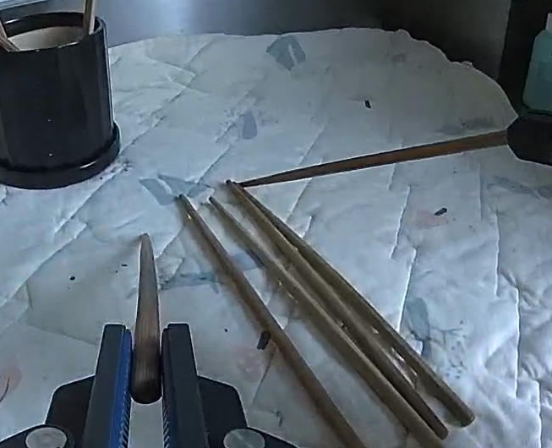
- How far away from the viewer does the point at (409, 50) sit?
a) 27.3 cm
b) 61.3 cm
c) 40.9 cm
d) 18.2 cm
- b) 61.3 cm
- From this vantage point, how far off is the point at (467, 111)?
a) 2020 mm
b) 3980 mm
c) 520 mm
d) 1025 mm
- c) 520 mm
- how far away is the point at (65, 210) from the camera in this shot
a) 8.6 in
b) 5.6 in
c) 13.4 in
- c) 13.4 in
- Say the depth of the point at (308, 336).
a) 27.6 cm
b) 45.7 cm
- a) 27.6 cm
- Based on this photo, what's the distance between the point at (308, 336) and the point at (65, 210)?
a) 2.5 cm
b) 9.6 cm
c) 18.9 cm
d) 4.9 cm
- c) 18.9 cm
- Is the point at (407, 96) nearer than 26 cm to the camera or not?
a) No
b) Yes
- a) No
